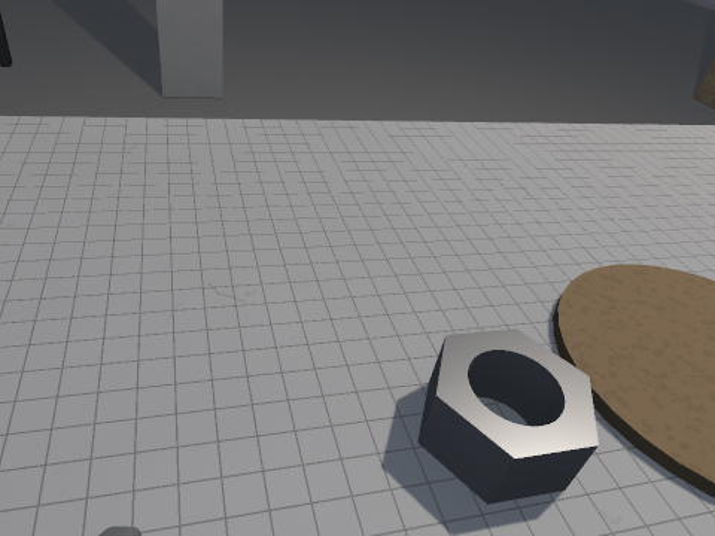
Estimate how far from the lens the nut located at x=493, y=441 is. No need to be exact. The depth is 0.10 m.
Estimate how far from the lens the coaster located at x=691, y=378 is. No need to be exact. The depth is 0.15 m.
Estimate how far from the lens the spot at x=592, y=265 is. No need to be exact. The depth is 0.19 m.
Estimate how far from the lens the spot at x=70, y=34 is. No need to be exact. The depth is 2.11 m.
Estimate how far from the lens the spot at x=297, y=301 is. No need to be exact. The depth is 0.15 m.
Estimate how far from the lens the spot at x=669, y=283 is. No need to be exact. The depth is 0.18 m.
